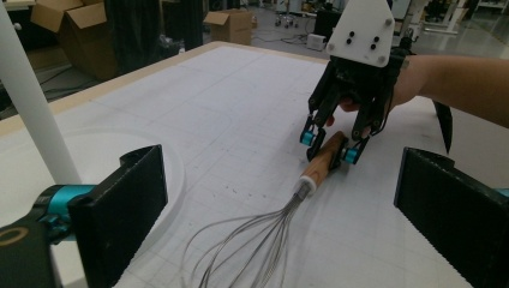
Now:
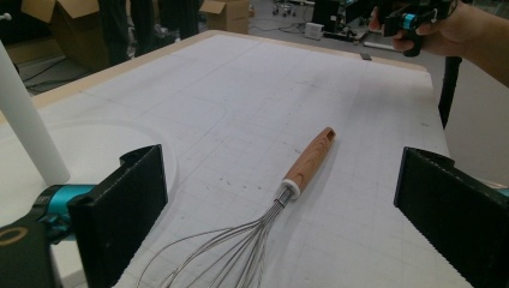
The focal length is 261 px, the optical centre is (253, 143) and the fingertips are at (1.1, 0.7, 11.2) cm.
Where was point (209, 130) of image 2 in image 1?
[215, 139]
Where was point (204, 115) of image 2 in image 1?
[210, 125]
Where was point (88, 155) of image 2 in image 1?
[98, 162]
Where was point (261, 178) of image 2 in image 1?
[266, 186]
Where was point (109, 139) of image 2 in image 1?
[119, 147]
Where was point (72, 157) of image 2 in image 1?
[84, 164]
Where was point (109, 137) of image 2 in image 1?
[119, 145]
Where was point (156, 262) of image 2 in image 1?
[166, 267]
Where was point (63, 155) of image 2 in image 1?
[74, 161]
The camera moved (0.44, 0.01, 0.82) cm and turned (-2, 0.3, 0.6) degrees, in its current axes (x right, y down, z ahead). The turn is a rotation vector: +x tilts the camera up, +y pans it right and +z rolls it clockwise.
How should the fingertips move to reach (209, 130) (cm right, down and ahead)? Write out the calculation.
Match in image 1: (215, 139)
Lens distortion: small
Without the rotation = (215, 139) rotated by (2, -0.3, -0.6) degrees = (213, 130)
Disparity in x = 213 − 209 = 4 px, too small to triangulate
Estimated depth ≈ 32.7 cm
Right of the camera = (x − centre x) × depth / focal length = (209 − 253) × 32.7 / 261 = -5.5 cm
Down from the camera = (y − centre y) × depth / focal length = (130 − 143) × 32.7 / 261 = -1.6 cm
Offset = (right, down, depth) − fingertips = (-5.5, -1.6, 32.7) − (1.1, 0.7, 11.2) = (-6.6, -2.3, 21.5) cm
Between the fingers? no
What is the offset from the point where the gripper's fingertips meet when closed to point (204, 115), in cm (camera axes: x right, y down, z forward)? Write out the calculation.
Match in image 1: (210, 125)
Lens distortion: small
Without the rotation = (210, 125) rotated by (2, -0.3, -0.6) degrees = (208, 116)
Disparity in x = 208 − 204 = 4 px, too small to triangulate
Estimated depth ≈ 35.4 cm
Right of the camera = (x − centre x) × depth / focal length = (204 − 253) × 35.4 / 261 = -6.6 cm
Down from the camera = (y − centre y) × depth / focal length = (115 − 143) × 35.4 / 261 = -3.8 cm
Offset = (right, down, depth) − fingertips = (-6.6, -3.8, 35.4) − (1.1, 0.7, 11.2) = (-7.7, -4.5, 24.2) cm
Between the fingers? no
